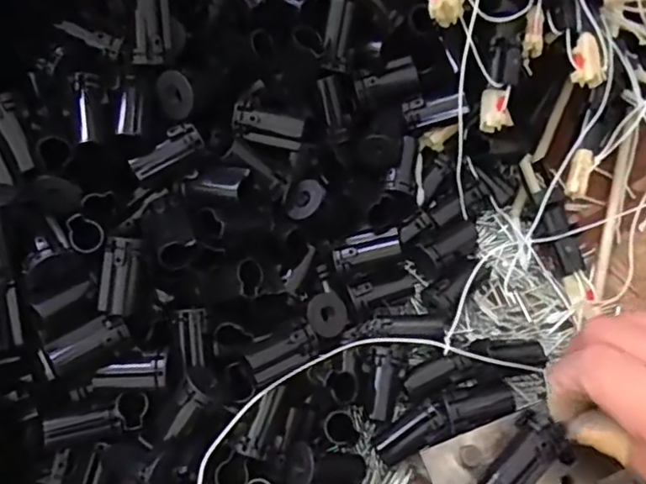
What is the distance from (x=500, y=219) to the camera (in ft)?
1.145

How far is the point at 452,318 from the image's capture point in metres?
0.307

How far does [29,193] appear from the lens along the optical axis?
0.281 metres

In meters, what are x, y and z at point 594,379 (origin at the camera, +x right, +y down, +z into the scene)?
(0.101, 0.051, 0.228)

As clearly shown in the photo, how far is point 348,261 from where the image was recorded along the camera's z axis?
1.026ft

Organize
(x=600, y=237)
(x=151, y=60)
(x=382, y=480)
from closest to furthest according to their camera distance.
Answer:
(x=151, y=60) → (x=382, y=480) → (x=600, y=237)

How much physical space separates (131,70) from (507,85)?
0.185 metres

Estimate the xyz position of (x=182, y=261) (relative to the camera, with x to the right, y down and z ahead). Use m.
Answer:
(-0.062, 0.009, 0.271)

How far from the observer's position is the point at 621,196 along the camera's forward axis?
0.355m

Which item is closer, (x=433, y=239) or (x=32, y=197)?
(x=32, y=197)

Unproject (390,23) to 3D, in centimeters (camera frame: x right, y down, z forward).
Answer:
(3.5, -11.4, 31.8)

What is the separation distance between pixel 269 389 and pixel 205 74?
159mm

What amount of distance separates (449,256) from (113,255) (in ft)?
0.547

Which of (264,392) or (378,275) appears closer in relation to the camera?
(264,392)

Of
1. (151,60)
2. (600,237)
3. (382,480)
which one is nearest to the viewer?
(151,60)

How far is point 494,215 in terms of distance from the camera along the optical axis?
350mm

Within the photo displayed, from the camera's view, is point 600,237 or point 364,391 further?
point 600,237

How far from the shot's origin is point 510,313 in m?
0.334

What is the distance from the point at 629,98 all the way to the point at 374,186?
15.8 centimetres

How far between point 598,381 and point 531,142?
0.173m

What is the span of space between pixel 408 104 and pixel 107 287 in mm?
181

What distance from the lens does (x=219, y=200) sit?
0.296 m

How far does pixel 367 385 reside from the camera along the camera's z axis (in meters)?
0.301
